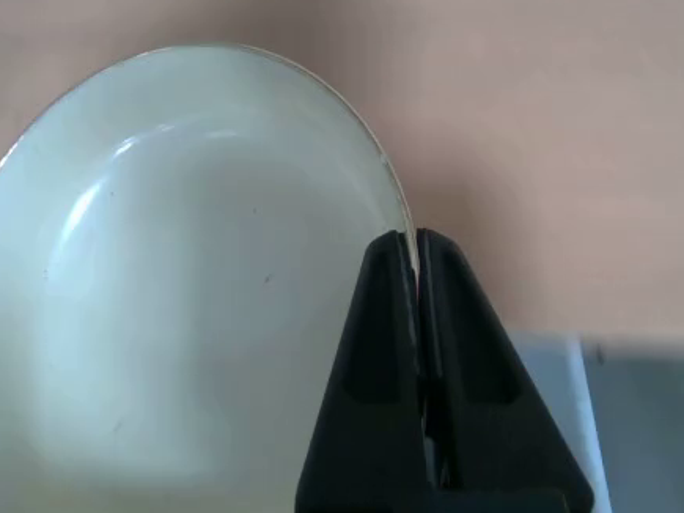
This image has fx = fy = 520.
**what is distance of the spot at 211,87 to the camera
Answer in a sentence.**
The estimated depth of the spot at 211,87 from the camera is 16.9 cm.

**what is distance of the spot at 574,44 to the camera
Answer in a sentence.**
The estimated depth of the spot at 574,44 from the camera is 18.2 cm.

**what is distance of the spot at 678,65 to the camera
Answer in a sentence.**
The estimated depth of the spot at 678,65 from the camera is 17.1 cm.

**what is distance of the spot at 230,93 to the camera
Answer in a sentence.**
The estimated depth of the spot at 230,93 from the camera is 16.9 cm.

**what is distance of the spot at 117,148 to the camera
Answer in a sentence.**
The estimated depth of the spot at 117,148 from the camera is 18.7 cm.

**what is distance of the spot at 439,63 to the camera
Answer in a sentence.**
The estimated depth of the spot at 439,63 from the camera is 19.3 cm.

